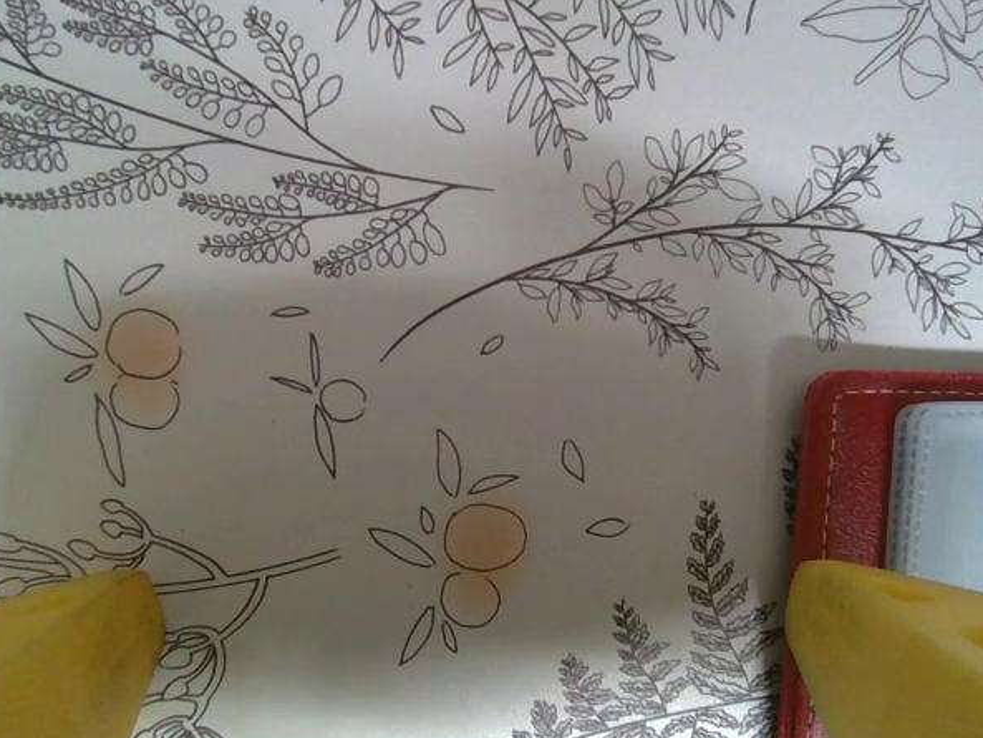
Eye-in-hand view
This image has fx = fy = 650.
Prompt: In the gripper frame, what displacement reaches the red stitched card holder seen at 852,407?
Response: 5.9 centimetres right, then 2.1 centimetres up, then 1.8 centimetres forward

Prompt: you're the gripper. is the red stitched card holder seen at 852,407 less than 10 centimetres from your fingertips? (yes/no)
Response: yes

